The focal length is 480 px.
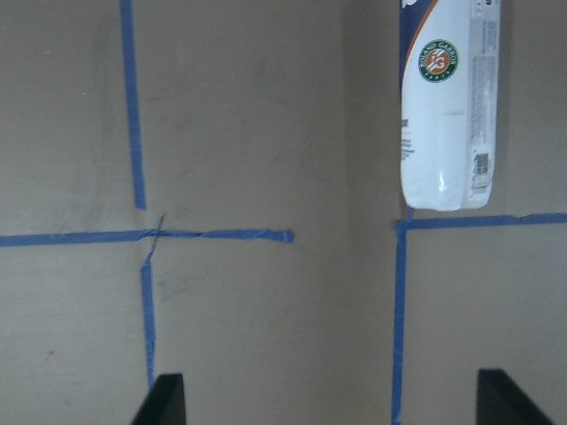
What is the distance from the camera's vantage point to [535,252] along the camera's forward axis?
471mm

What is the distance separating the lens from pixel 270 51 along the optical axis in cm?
42.0

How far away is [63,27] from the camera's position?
40.1cm

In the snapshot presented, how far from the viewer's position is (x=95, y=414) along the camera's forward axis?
0.47 meters

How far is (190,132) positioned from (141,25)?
3.86 inches

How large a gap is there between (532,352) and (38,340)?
0.49 m

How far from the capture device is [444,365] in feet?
1.61

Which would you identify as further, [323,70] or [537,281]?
[537,281]

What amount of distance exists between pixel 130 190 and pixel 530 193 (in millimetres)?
375

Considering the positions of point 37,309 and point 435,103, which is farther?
point 37,309

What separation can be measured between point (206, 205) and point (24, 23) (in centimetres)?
21.3

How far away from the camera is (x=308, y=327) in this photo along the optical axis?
18.64 inches

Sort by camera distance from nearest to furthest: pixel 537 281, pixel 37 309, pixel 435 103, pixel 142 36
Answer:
1. pixel 435 103
2. pixel 142 36
3. pixel 37 309
4. pixel 537 281

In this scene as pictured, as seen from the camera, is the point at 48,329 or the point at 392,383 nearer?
the point at 48,329

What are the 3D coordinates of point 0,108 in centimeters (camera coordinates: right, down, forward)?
(-24.1, -8.9, 41.0)

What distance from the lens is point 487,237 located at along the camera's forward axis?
0.47 meters

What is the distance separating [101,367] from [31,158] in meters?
0.21

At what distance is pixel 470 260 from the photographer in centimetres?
47.0

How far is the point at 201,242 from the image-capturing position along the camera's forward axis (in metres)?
0.45

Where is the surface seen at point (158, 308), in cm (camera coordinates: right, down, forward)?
(-11.8, 9.1, 45.7)

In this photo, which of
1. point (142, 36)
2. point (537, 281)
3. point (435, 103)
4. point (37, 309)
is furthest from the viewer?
point (537, 281)

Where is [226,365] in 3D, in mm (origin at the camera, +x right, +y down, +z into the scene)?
(-57, 151, 475)

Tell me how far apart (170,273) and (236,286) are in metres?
0.06
